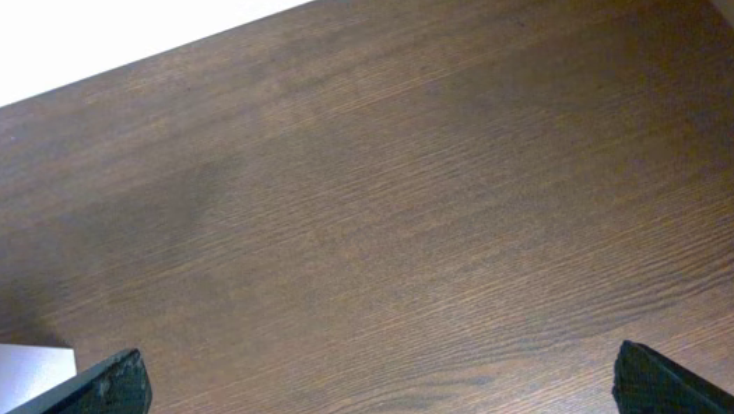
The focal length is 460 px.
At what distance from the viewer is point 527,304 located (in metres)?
0.38

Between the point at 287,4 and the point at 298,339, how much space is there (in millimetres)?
351

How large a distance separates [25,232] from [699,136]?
638 millimetres

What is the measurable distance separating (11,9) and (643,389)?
0.51 meters

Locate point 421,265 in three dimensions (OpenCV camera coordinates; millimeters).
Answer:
(47, 50, 393)

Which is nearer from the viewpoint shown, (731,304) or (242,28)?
(731,304)

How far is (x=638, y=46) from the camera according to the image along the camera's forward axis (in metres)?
0.46

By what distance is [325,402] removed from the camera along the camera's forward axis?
0.36m

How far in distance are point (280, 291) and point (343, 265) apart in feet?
0.19

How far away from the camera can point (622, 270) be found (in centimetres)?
38.2

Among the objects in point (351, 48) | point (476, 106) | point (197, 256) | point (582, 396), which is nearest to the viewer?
point (582, 396)

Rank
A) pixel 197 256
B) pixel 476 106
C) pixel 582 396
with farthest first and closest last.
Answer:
pixel 476 106 > pixel 197 256 > pixel 582 396

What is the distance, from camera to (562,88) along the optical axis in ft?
1.46

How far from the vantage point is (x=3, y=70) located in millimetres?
437

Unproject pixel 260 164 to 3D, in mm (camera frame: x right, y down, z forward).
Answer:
(-102, -41, 434)

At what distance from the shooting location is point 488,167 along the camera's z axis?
421 mm

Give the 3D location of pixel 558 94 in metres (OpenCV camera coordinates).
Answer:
(0.188, -0.110, 0.444)

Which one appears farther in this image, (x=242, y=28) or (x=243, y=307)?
(x=242, y=28)

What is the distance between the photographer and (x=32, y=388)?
0.32 meters

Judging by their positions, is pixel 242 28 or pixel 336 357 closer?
pixel 336 357

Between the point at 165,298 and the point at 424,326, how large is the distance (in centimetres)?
22.5

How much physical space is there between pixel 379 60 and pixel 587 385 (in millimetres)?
350

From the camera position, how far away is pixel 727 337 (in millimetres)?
360
